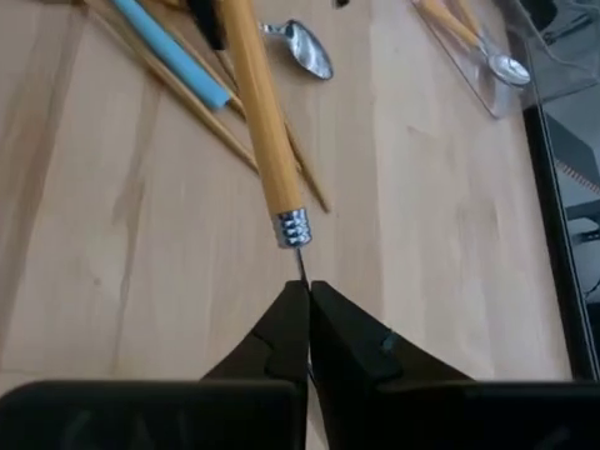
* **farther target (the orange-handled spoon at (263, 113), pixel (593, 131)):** Pixel (593, 131)
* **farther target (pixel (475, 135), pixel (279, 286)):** Pixel (475, 135)
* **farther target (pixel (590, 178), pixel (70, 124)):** Pixel (590, 178)
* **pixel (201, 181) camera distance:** 23.5 centimetres
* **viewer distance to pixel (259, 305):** 23.8 centimetres
